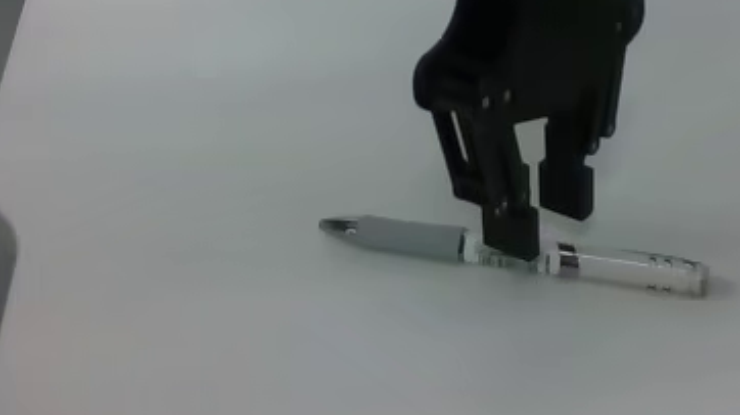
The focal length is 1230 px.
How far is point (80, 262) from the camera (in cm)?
44.6
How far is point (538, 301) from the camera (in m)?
0.417
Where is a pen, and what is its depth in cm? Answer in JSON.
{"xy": [653, 270], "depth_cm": 41.5}
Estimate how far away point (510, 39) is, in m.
0.359
